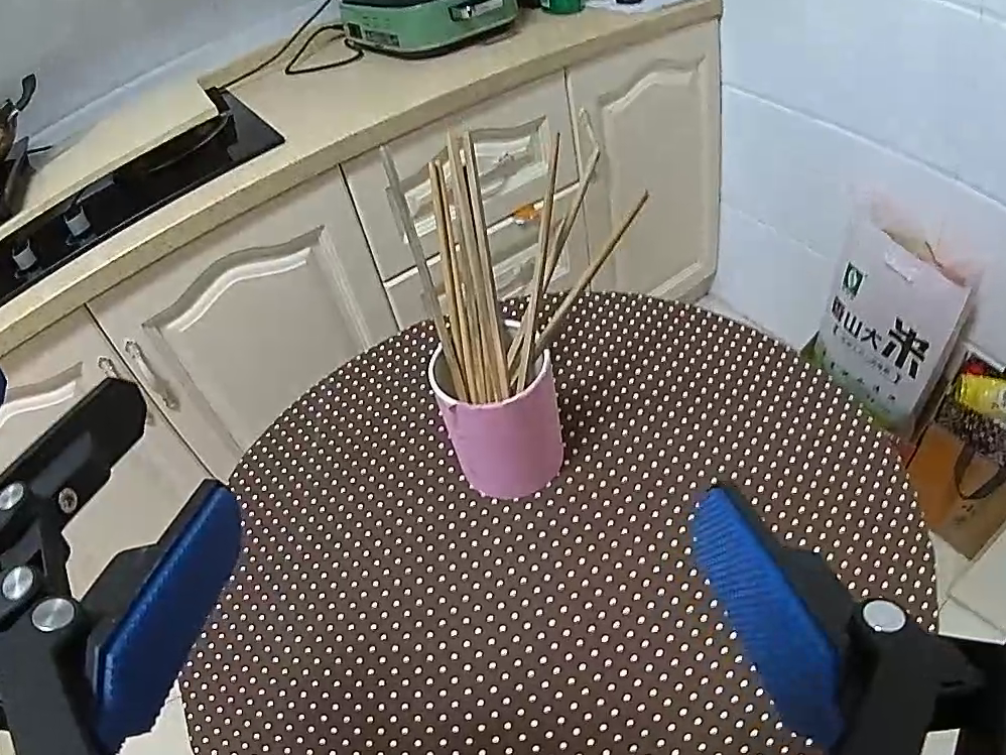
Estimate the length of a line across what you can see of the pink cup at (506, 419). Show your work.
Real size: about 7.4 cm
Edges: (446, 428), (558, 413)
Apparent size = sqrt((558 - 446)^2 + (428 - 413)^2) = 113 px
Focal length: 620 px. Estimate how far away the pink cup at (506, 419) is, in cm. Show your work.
Distance = focal length * real size / apparent size = 620 * 7.4 / 113 = 40.6 cm
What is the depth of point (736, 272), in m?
1.346
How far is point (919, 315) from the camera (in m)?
0.763
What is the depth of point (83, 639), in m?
0.067
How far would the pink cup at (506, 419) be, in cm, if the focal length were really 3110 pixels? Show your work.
Distance = focal length * real size / apparent size = 3110 * 7.4 / 113 = 203.7 cm
